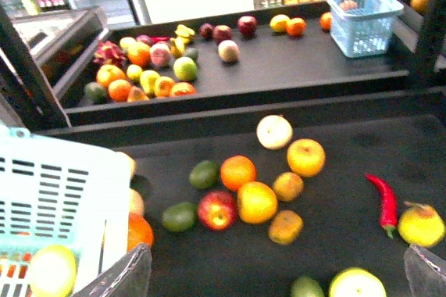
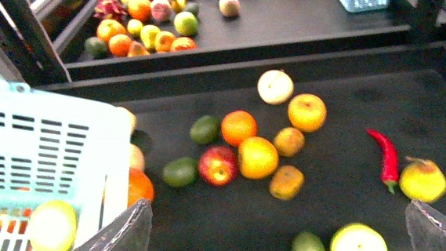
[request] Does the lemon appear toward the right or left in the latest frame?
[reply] left
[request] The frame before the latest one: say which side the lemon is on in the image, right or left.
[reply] left
